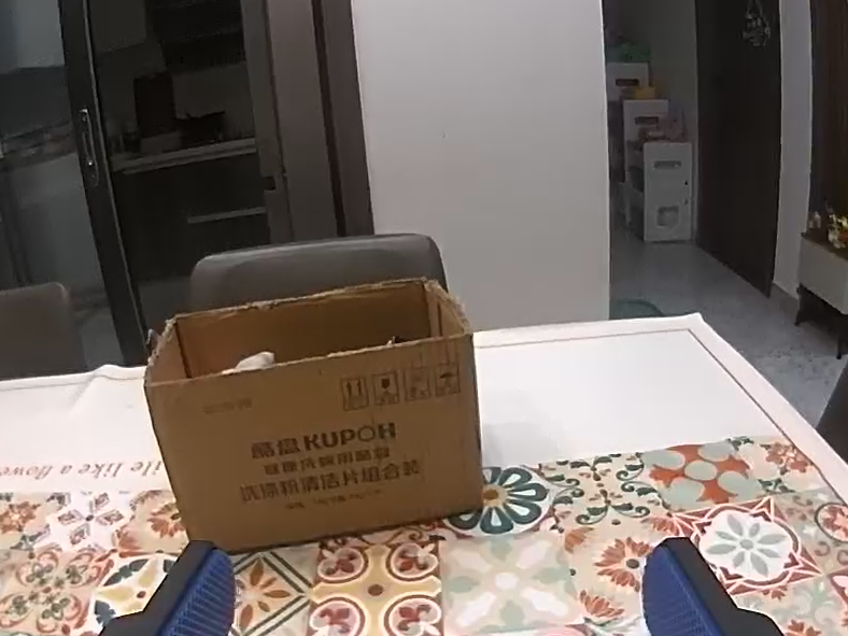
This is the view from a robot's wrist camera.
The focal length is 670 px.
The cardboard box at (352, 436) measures 23 centimetres across.
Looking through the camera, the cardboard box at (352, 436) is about 46 centimetres away.
